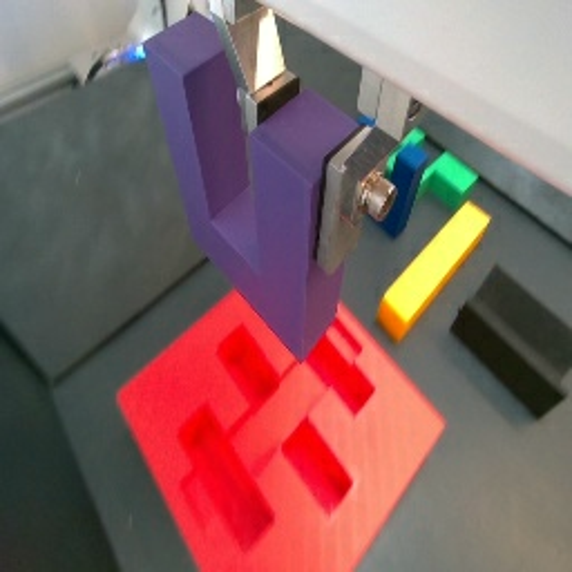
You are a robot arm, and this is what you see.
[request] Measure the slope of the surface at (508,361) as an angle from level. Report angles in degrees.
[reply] ~88°
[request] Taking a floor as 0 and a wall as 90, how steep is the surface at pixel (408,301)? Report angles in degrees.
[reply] ~1°
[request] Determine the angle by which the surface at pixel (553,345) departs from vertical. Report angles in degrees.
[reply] ~40°
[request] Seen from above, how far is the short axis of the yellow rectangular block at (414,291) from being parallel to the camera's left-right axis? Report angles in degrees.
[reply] ~46°
